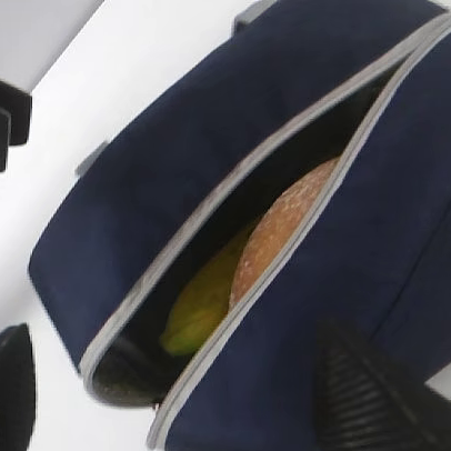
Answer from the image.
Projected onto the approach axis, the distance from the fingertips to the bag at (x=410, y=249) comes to 72 millimetres.
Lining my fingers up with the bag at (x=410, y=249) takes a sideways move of 85 millimetres right.
